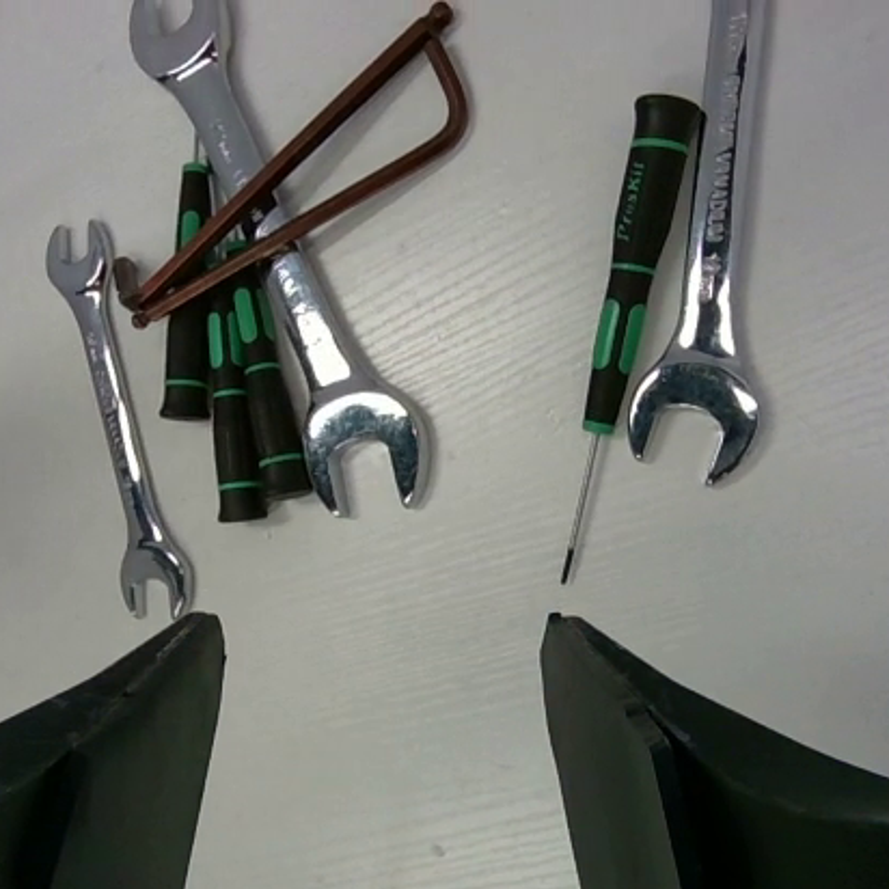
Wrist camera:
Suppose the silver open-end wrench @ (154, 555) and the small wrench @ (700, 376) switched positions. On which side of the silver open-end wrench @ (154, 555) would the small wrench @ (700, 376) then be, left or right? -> left
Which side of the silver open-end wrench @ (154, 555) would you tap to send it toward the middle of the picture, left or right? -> left
